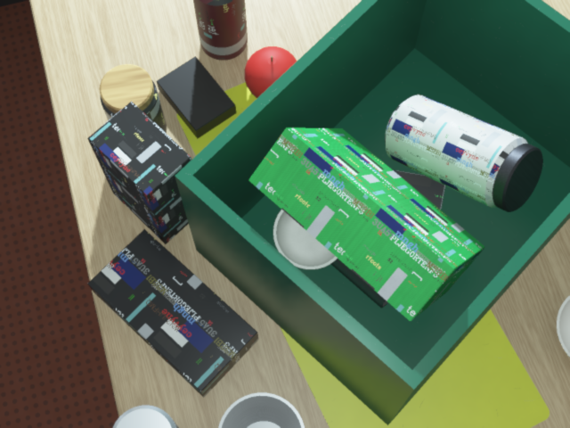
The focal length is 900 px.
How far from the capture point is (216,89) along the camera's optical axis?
112.1cm

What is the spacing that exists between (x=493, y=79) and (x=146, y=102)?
41.6 cm

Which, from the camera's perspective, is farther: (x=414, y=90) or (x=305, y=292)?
(x=414, y=90)

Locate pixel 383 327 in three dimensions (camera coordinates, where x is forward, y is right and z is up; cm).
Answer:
(103.2, 11.3, -13.0)

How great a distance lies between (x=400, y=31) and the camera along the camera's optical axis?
42.11 inches

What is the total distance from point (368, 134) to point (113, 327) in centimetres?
38.8

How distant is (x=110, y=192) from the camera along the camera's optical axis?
109.8 centimetres

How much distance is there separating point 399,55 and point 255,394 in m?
0.473

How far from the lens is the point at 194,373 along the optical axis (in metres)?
0.980

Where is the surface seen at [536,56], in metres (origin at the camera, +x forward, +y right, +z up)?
(0.991, 0.277, 0.173)

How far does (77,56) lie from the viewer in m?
1.167

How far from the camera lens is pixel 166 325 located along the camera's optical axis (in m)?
0.999

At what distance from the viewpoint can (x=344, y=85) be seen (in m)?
1.041

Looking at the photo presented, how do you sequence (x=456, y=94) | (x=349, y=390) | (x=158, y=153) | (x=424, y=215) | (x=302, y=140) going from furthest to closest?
(x=456, y=94), (x=349, y=390), (x=158, y=153), (x=424, y=215), (x=302, y=140)

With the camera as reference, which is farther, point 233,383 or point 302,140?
point 233,383

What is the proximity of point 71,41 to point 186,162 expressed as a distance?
0.334 m

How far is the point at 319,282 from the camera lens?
3.450ft

